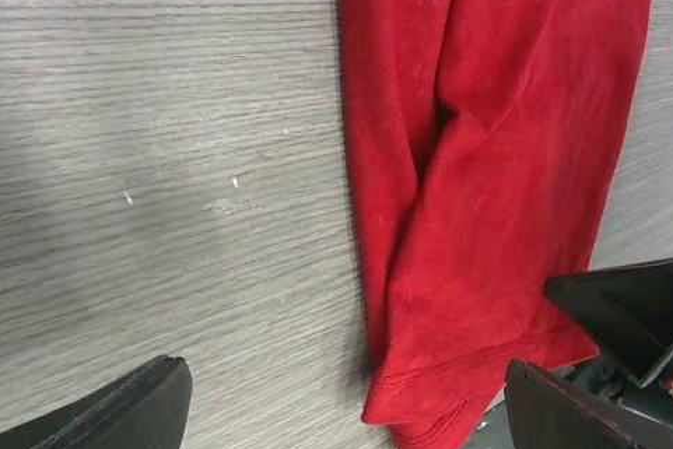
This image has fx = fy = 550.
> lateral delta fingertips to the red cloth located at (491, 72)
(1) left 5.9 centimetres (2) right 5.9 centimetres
(2) right 5.9 centimetres
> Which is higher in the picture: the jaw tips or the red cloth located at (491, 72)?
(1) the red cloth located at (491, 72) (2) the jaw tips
(1) the red cloth located at (491, 72)
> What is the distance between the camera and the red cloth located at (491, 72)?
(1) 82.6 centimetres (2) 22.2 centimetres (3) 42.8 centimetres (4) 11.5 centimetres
(2) 22.2 centimetres
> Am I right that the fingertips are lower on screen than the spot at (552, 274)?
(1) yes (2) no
(1) yes
